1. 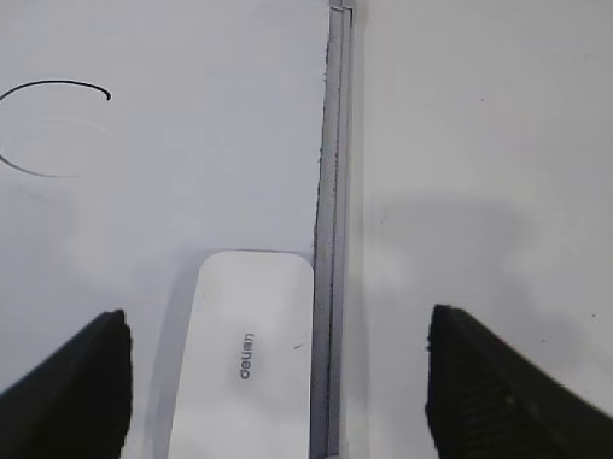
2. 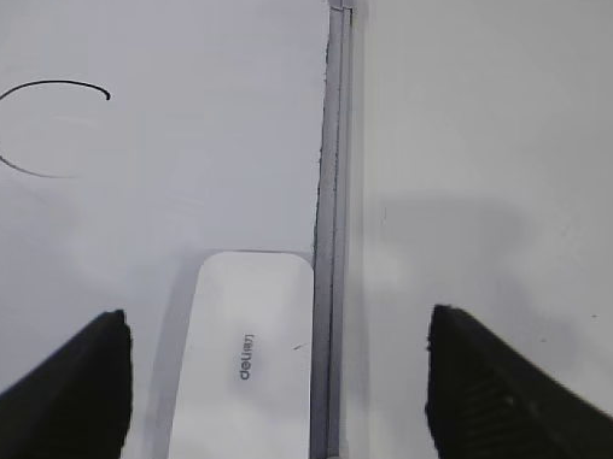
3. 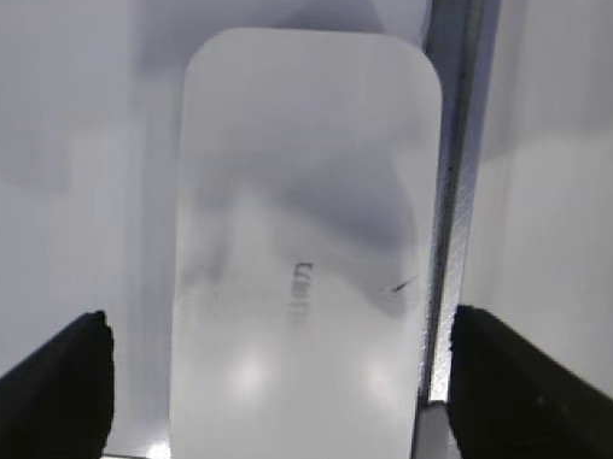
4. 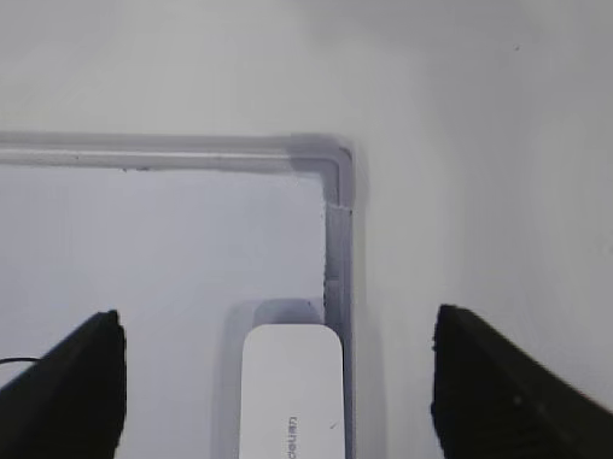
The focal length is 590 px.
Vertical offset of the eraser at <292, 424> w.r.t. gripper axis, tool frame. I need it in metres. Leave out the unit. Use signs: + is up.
-0.203
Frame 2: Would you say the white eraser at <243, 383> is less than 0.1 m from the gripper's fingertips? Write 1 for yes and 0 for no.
0
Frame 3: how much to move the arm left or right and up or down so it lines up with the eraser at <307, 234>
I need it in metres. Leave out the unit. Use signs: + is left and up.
(-0.007, 0.012)
